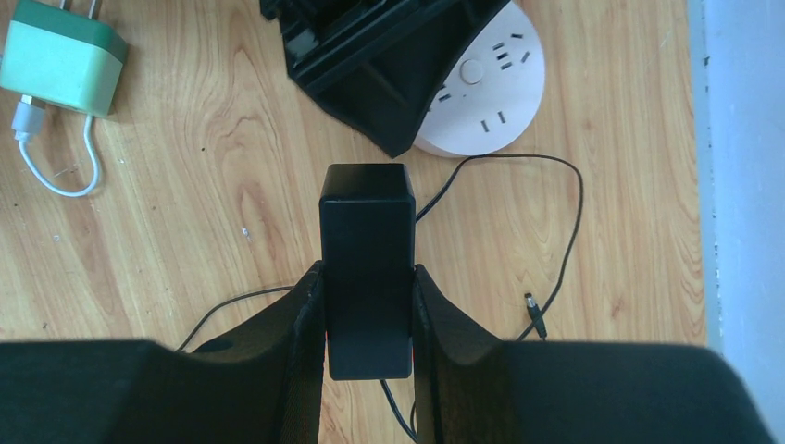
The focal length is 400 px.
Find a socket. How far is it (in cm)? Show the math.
Position in the image: (490, 102)
Edges: (450, 157), (535, 30)
Span in pixels = √((535 - 450)² + (157 - 30)²) = 153 px
Actual span ≈ 9.5 cm
Depth = focal length × actual span / span in pixels = 400 × 9.5 / 153 = 24.8 cm
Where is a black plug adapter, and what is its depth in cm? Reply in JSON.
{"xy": [367, 231], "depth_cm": 12.4}
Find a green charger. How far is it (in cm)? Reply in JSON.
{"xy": [61, 55], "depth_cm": 19.2}
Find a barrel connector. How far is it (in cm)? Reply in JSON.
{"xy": [534, 314], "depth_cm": 30.1}
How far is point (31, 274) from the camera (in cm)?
22.4
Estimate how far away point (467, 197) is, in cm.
28.0
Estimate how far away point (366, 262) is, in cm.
12.7
